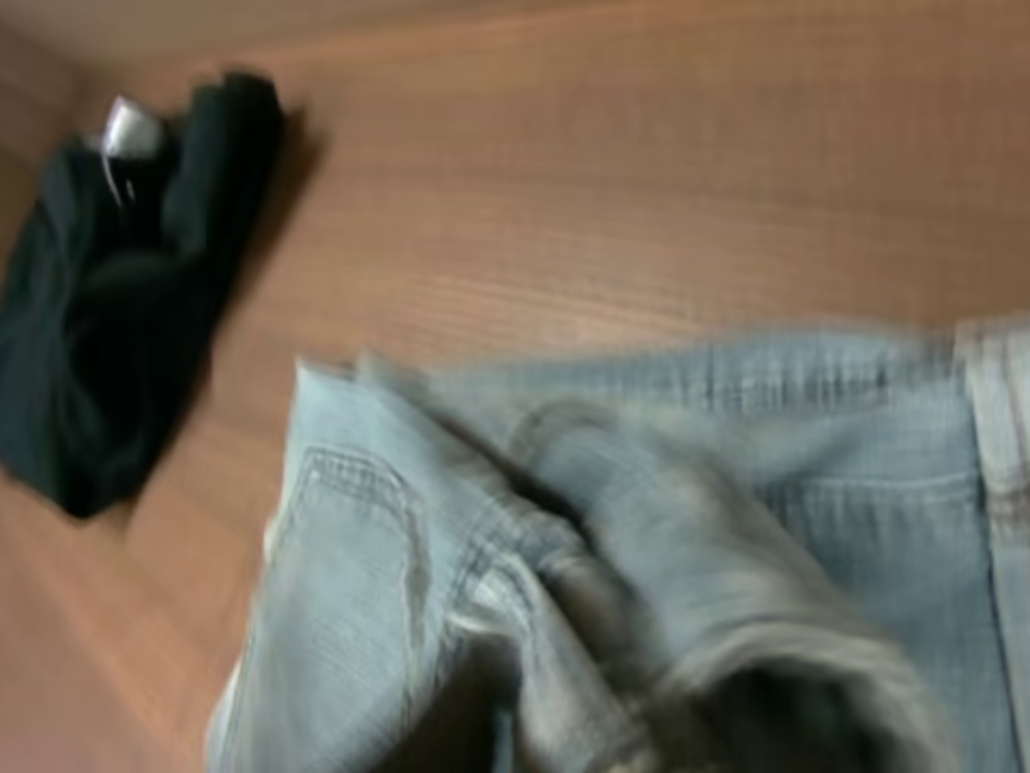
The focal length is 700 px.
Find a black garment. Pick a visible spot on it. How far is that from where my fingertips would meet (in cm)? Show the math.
Where the fingertips would meet: pixel (609, 640), depth ≈ 9.5 cm
Black garment: pixel (71, 361), depth ≈ 34.8 cm
Ahead = object depth - fingertip depth = 34.8 - 9.5 = 25.3 cm
Right of the fingertips ≈ -27.3 cm
Down from the fingertips ≈ -4.6 cm
Distance = √(ahead² + right² + down²) = √(25.3² + (-27.3)² + (-4.6)²) = 37.5 cm
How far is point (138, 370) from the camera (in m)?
0.369
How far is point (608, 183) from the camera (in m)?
0.264
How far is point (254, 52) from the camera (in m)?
0.480
